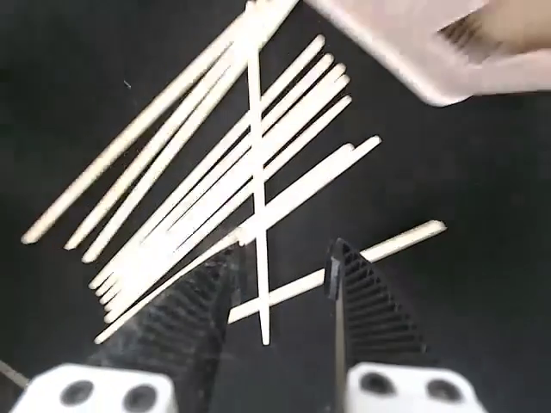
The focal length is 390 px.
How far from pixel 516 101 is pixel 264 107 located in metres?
0.139

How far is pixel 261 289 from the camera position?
0.237 metres

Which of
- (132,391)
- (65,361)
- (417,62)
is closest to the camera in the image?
(132,391)

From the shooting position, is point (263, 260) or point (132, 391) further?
point (263, 260)

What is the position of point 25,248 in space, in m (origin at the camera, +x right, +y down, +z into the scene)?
(-0.142, 0.028, 0.227)

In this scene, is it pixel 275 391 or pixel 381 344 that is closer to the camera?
pixel 381 344

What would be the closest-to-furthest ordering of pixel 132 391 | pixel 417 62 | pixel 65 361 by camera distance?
pixel 132 391 < pixel 417 62 < pixel 65 361

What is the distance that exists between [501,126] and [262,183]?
0.450 ft

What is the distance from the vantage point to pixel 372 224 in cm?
22.9

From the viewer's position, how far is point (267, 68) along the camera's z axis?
0.685ft

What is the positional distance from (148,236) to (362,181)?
127mm

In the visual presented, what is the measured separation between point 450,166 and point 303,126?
0.286ft

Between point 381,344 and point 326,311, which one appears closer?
point 381,344

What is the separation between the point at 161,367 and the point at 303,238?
0.154 m

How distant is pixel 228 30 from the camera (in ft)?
0.670

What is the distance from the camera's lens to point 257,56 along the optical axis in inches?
8.17

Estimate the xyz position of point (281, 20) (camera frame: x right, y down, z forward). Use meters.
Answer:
(0.005, -0.094, 0.204)

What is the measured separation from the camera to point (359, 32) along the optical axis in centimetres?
20.6

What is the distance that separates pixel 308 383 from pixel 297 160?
0.472 feet

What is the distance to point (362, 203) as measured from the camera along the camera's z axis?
226 millimetres

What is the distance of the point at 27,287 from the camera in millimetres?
232

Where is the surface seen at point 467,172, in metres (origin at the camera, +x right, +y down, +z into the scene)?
(0.112, -0.016, 0.224)

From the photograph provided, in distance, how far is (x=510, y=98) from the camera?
0.215m
